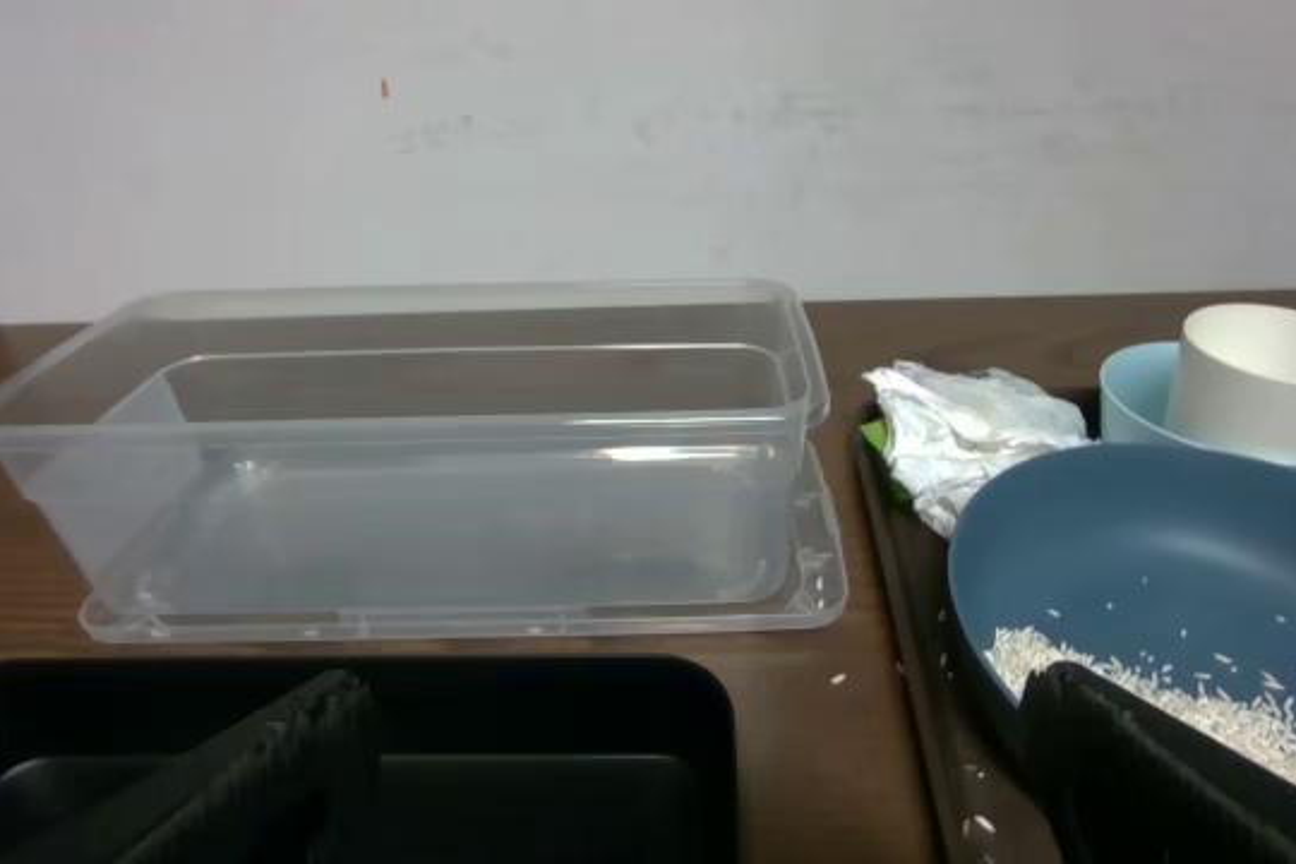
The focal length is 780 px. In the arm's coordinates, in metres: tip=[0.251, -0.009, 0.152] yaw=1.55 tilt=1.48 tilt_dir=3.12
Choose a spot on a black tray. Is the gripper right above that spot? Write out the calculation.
Black tray: pixel (558, 754)
Going straight down, the gripper lands: below the picture
Error right in the picture: about -0.046 m
Error up in the picture: about 0.108 m
Picture right, in the arm's axes = (cos(yaw), sin(yaw)) = (cos(1.55), sin(1.55)) = (0.021, 1.000)
Picture up, in the arm's axes = (-sin(yaw), cos(yaw)) = (-1.000, 0.021)
Move = error right * picture right + error up * picture up = -0.046 * (0.021, 1.000) + 0.108 * (-1.000, 0.021) = (-0.109, -0.044) m
New position = tip + move = (0.251, -0.009) + (-0.109, -0.044) = (0.142, -0.053) m
Distance to move = sqrt((-0.109)^2 + (-0.044)^2) = 0.118 m
Lined up (within 0.02 m)? 0.118 >= 0.02, so no
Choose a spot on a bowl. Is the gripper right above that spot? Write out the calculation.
Bowl: pixel (1138, 368)
Going straight down, the gripper lands: below the picture
Error right in the picture: about 0.236 m
Error up in the picture: about 0.305 m
Picture right, in the arm's axes = (cos(yaw), sin(yaw)) = (cos(1.55), sin(1.55)) = (0.021, 1.000)
Picture up, in the arm's axes = (-sin(yaw), cos(yaw)) = (-1.000, 0.021)
Move = error right * picture right + error up * picture up = 0.236 * (0.021, 1.000) + 0.305 * (-1.000, 0.021) = (-0.300, 0.242) m
New position = tip + move = (0.251, -0.009) + (-0.300, 0.242) = (-0.049, 0.233) m
Distance to move = sqrt((-0.300)^2 + 0.242^2) = 0.385 m
Lined up (within 0.02 m)? 0.385 >= 0.02, so no
